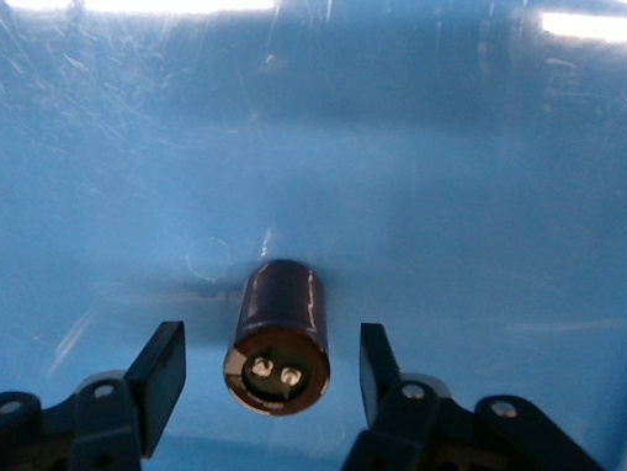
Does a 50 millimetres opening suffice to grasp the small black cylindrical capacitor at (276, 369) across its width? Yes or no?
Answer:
yes
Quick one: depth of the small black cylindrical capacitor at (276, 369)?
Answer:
about 13.2 centimetres
